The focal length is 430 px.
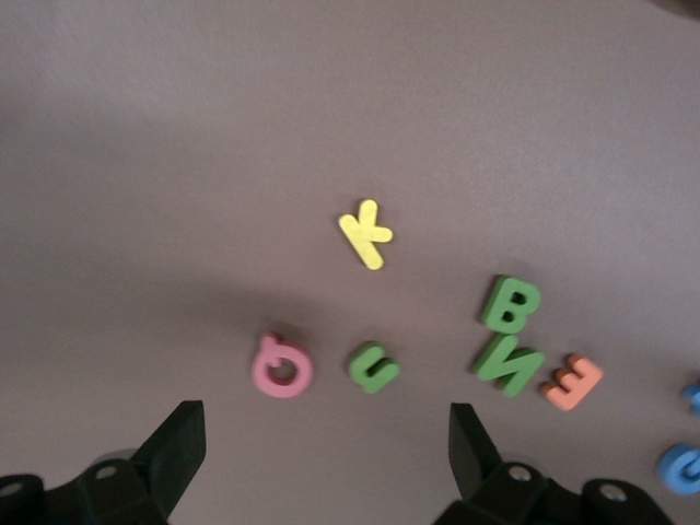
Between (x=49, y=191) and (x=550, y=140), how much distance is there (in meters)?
0.26

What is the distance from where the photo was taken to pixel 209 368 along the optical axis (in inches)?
9.63

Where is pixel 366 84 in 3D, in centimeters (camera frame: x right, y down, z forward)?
(0.7, -9.2, 21.3)

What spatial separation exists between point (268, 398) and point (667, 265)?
0.806 ft

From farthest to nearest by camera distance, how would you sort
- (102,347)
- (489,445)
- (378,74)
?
(102,347)
(378,74)
(489,445)

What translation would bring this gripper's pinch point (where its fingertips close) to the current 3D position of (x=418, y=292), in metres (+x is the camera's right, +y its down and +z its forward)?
(0.047, -0.048, 0.076)

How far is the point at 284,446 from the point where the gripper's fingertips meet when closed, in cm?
11.1

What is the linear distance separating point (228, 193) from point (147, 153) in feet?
0.15

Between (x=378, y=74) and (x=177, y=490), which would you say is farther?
(x=378, y=74)

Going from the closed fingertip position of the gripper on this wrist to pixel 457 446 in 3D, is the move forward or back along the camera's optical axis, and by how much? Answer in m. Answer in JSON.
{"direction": "back", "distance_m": 0.027}

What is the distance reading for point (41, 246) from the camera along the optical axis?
223 mm

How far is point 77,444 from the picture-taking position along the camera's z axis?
0.826 feet

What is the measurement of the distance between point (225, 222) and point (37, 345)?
0.13 metres

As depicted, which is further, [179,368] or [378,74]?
[179,368]

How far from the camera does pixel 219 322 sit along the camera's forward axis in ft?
0.78

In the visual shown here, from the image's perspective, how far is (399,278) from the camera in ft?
0.78

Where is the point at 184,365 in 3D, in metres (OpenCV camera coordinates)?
(-0.098, 0.057, 0.243)

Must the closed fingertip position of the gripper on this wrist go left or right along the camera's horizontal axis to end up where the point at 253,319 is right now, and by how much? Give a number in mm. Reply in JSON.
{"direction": "left", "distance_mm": 46}

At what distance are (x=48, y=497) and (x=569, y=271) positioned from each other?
0.812ft

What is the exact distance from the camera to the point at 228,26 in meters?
0.20

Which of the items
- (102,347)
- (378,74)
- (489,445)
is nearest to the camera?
(489,445)

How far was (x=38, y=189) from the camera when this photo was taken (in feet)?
0.71

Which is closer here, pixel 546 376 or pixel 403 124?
pixel 403 124

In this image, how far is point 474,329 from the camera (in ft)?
0.81

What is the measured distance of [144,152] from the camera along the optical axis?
0.705ft

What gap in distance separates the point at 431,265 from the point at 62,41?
21.4 cm

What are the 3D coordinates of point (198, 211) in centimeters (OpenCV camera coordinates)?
(-8.2, -2.9, 22.3)
